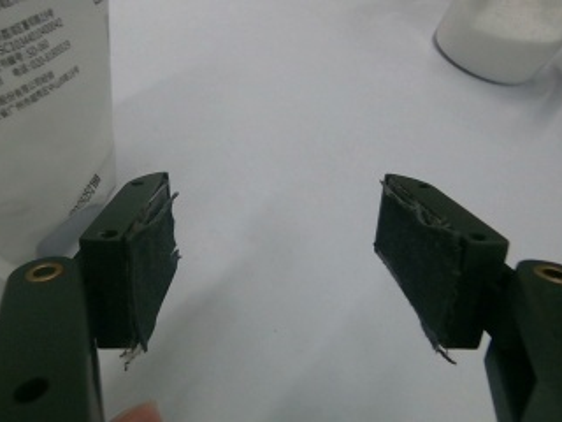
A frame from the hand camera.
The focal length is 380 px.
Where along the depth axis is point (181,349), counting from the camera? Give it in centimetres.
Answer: Somewhere near 12 centimetres.
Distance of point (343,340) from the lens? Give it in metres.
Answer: I'd say 0.14 metres.
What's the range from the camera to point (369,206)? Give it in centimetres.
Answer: Maybe 18 centimetres.
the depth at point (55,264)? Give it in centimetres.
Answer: 7 centimetres, roughly.
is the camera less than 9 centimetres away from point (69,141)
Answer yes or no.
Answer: No.
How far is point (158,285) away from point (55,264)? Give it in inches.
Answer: Around 1 inch.
